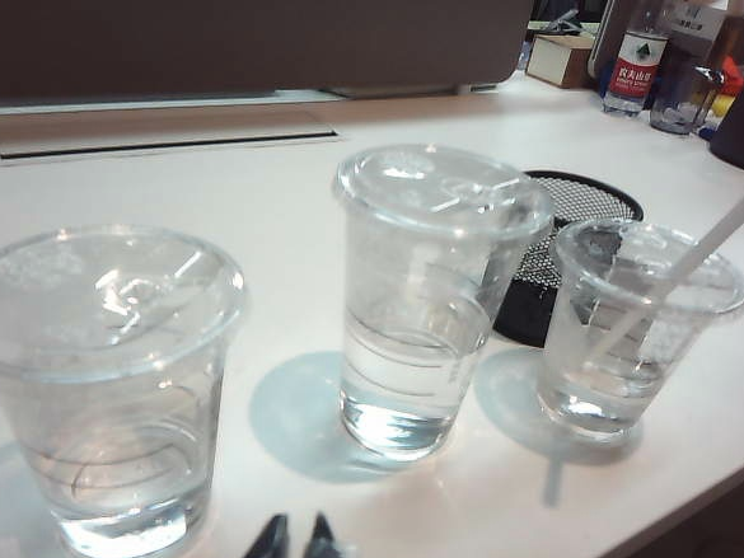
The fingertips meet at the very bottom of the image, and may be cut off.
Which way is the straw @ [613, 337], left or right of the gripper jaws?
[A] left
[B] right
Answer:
[B]
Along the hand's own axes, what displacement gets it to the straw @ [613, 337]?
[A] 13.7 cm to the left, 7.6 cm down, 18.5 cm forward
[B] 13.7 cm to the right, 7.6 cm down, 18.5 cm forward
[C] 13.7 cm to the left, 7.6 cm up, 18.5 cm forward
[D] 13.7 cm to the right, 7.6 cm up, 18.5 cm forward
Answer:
[B]
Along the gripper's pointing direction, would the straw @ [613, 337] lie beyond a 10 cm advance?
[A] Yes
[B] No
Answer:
[A]
